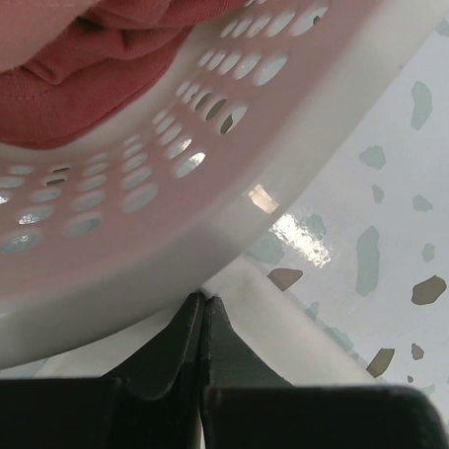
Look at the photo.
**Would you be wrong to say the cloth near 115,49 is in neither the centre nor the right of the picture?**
no

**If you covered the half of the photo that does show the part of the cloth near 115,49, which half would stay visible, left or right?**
right

